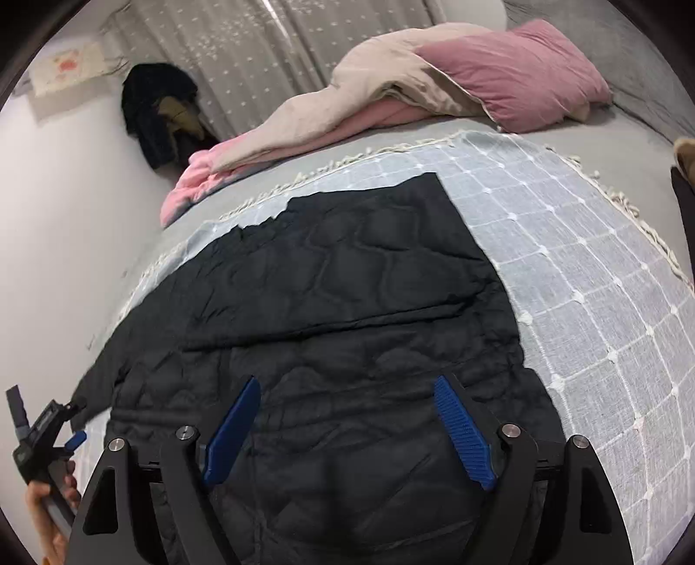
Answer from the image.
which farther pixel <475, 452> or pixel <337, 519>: pixel <337, 519>
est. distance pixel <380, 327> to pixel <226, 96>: 227.1 centimetres
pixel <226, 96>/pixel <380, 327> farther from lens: pixel <226, 96>
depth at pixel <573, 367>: 16.6 centimetres
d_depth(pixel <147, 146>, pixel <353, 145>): 67.1 centimetres
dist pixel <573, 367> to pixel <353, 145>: 66.7 centimetres
